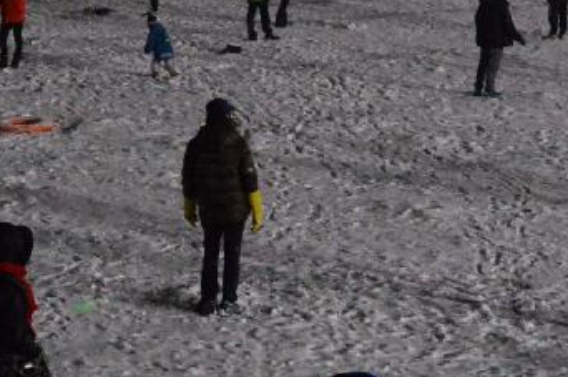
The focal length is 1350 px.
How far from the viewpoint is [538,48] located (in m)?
19.1

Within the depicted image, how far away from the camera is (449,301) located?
928cm

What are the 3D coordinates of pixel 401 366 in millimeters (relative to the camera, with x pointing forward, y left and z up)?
(8092, -703, -1068)

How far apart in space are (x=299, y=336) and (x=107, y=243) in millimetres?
2356

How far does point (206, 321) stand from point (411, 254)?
7.00 feet

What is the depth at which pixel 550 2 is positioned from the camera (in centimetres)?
1977

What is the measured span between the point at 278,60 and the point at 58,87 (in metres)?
3.27

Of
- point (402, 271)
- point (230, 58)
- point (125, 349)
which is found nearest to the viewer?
point (125, 349)

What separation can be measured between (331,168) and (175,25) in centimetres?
781

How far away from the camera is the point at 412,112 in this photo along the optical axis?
49.2ft

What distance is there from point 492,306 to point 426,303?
0.45m

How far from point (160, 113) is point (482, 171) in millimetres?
3713

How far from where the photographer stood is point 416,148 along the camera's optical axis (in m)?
13.5

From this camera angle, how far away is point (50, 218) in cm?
1088

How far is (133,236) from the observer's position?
413 inches

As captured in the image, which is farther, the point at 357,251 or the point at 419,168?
the point at 419,168

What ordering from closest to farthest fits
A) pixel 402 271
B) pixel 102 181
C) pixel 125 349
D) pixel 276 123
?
pixel 125 349 → pixel 402 271 → pixel 102 181 → pixel 276 123

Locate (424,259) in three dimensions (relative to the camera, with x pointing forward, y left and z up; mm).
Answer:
(10158, -1056, -538)

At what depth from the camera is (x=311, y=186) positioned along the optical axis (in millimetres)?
12008

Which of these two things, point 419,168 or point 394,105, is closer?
point 419,168

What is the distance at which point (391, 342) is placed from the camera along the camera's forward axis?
846 centimetres

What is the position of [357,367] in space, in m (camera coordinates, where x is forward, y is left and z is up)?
(8.01, -0.44, -1.07)

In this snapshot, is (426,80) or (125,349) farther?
(426,80)
